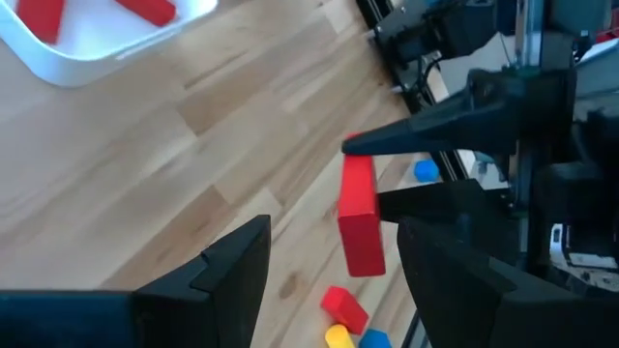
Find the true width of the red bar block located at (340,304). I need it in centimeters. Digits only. 3.6
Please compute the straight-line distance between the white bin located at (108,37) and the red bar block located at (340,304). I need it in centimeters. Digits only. 36.9
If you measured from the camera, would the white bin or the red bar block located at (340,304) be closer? white bin
